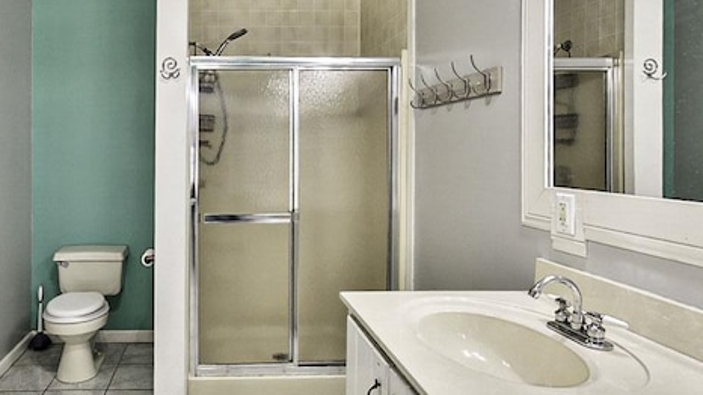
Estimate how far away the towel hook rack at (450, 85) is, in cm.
233.0
